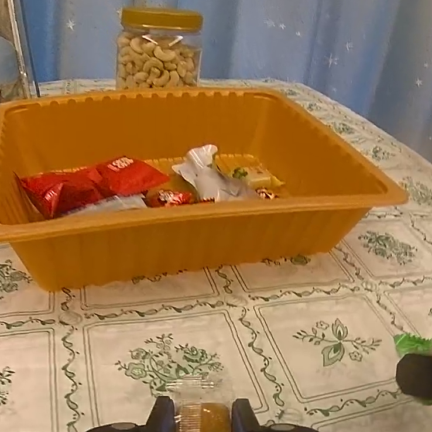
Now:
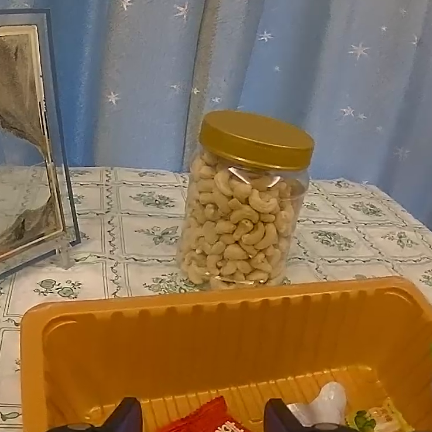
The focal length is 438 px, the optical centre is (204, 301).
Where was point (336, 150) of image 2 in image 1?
[262, 55]
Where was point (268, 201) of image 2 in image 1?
[169, 53]
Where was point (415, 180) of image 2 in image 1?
[347, 84]
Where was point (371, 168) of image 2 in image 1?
[297, 69]
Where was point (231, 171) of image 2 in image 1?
[143, 37]
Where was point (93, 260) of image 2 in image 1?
hidden
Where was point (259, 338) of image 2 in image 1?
[155, 121]
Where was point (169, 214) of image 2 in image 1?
hidden
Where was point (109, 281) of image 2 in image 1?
hidden
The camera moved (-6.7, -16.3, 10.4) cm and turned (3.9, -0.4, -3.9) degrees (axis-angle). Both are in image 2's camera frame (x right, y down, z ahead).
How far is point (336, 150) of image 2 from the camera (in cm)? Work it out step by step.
Same point in image 1: (262, 55)
Lens distortion: too large to triangulate
Estimated depth ~ 65.2 cm
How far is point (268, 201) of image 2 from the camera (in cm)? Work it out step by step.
Same point in image 1: (169, 53)
Lens distortion: too large to triangulate
Estimated depth ~ 32.8 cm
